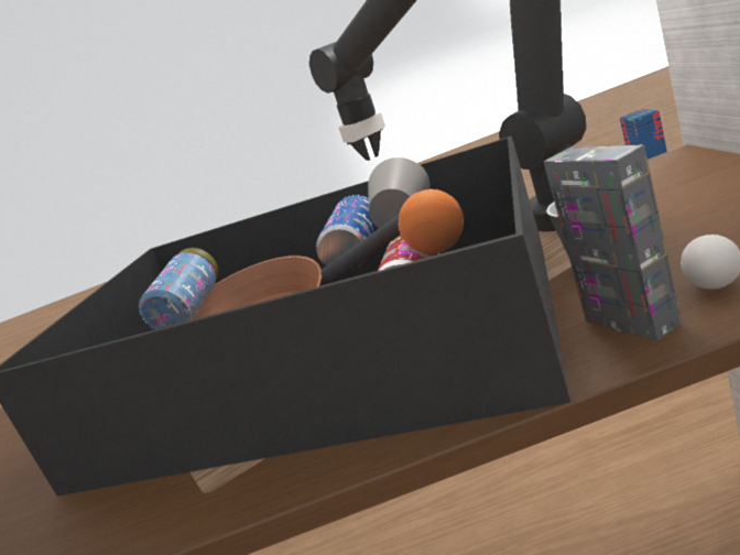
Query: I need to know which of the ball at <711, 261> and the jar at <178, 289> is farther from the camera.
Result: the jar
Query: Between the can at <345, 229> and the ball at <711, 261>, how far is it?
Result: 403 mm
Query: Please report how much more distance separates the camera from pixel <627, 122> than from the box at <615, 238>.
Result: 1407 mm
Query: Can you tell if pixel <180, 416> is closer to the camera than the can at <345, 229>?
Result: yes
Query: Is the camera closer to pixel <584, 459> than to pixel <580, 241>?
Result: no
